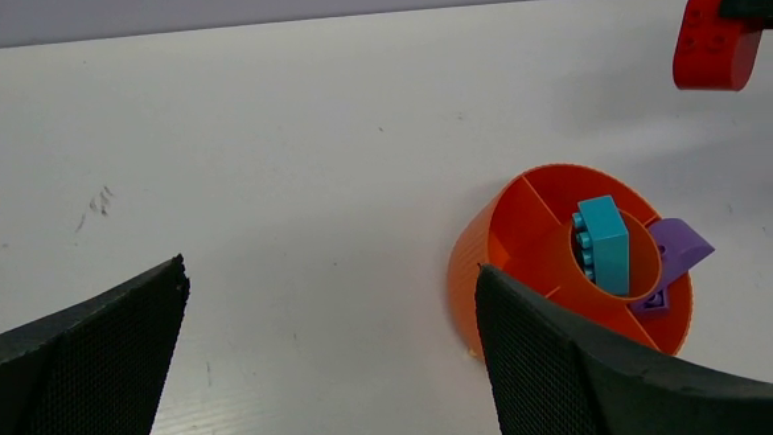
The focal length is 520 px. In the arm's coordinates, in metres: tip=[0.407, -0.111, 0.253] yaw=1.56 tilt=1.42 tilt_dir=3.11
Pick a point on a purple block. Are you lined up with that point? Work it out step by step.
Purple block: pixel (683, 247)
Spot straight below the gripper: (290, 411)
Error right in the picture ≈ 0.237 m
Error up in the picture ≈ 0.087 m
Picture right, in the arm's axes = (cos(yaw), sin(yaw)) = (cos(1.56), sin(1.56)) = (0.011, 1.000)
Picture up, in the arm's axes = (-sin(yaw), cos(yaw)) = (-1.000, 0.011)
Move = error right · picture right + error up · picture up = 0.237 · (0.011, 1.000) + 0.087 · (-1.000, 0.011) = (-0.084, 0.238) m
Target = tip + move = (0.407, -0.111) + (-0.084, 0.238) = (0.323, 0.127) m
Length of the move = √((-0.084)² + 0.238²) = 0.252 m
Lined up (within 0.02 m)? 0.252 ≥ 0.02, so no
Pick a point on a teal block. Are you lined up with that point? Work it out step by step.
Teal block: pixel (597, 221)
Spot straight below the gripper: (290, 411)
Error right in the picture ≈ 0.161 m
Error up in the picture ≈ 0.085 m
Picture right, in the arm's axes = (cos(yaw), sin(yaw)) = (cos(1.56), sin(1.56)) = (0.011, 1.000)
Picture up, in the arm's axes = (-sin(yaw), cos(yaw)) = (-1.000, 0.011)
Move = error right · picture right + error up · picture up = 0.161 · (0.011, 1.000) + 0.085 · (-1.000, 0.011) = (-0.083, 0.162) m
Target = tip + move = (0.407, -0.111) + (-0.083, 0.162) = (0.324, 0.051) m
Length of the move = √((-0.083)² + 0.162²) = 0.182 m
Lined up (within 0.02 m)? 0.182 ≥ 0.02, so no
